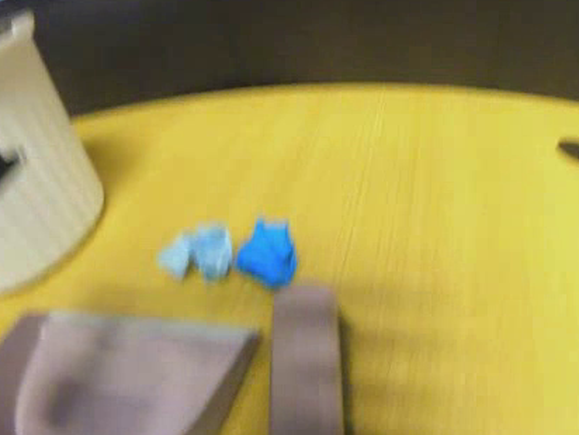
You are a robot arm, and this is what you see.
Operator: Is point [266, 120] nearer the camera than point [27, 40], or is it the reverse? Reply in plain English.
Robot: Point [27, 40] is closest.
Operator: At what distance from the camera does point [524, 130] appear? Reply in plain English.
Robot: That's 39.8cm.
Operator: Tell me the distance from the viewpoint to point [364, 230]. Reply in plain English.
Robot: 30.2cm, roughly.
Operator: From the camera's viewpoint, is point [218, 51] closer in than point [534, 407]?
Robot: No.
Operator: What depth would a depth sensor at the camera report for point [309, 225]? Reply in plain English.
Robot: 31.5cm from the camera.
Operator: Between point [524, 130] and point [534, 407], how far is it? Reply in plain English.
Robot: ~32.0cm
